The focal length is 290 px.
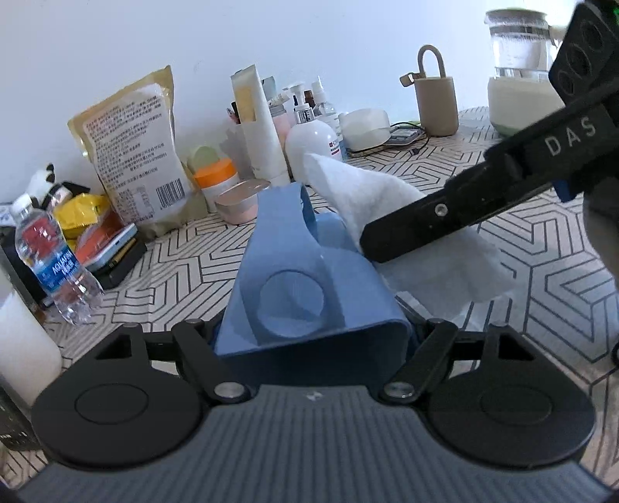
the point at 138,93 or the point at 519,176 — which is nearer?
the point at 519,176

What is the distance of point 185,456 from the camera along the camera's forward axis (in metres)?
0.040

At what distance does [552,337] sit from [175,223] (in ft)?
1.368

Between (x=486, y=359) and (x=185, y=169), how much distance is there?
0.383 metres

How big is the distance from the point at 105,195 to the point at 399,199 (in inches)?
16.51

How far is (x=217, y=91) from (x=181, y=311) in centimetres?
37.6

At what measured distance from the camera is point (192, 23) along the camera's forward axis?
1.174 ft

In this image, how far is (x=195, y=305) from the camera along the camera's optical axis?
225 mm

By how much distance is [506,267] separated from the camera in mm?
170

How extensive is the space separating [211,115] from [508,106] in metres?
0.483

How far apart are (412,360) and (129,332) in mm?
89

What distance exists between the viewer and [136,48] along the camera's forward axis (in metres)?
0.342

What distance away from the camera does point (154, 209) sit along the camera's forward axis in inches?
13.49

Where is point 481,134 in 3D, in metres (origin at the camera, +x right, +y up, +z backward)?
(0.294, 0.189, -0.417)

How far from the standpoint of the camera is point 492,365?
62mm

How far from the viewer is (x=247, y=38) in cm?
40.2

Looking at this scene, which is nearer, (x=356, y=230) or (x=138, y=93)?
(x=356, y=230)

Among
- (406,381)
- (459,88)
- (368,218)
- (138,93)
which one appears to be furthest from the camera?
(459,88)

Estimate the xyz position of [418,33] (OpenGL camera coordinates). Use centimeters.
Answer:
(23.3, 45.9, -48.1)

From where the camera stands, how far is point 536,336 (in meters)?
0.120

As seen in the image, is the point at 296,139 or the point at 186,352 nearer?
the point at 186,352

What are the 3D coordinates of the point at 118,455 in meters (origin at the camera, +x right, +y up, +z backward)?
(-0.038, -0.042, -0.035)

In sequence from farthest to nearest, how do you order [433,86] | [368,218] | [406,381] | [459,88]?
[459,88]
[433,86]
[368,218]
[406,381]
